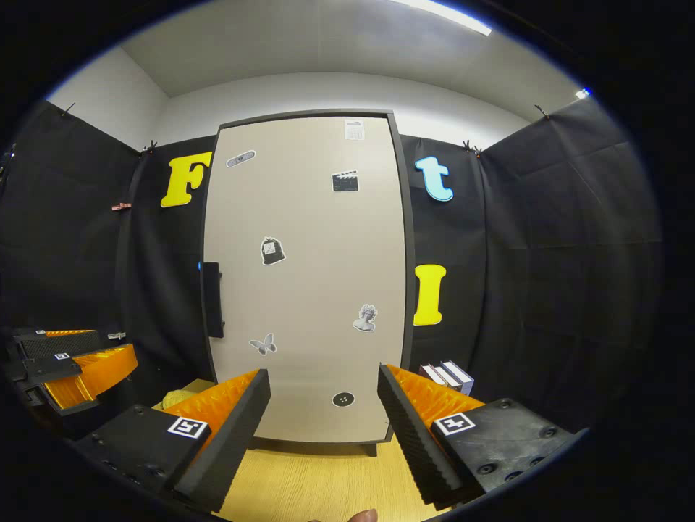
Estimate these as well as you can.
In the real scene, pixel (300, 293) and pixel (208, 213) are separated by 261 millimeters, point to point.
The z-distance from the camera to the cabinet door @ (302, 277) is 399 millimeters.
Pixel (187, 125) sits 911 millimeters from the camera.
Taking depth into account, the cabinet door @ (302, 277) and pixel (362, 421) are 388 millimeters apart.
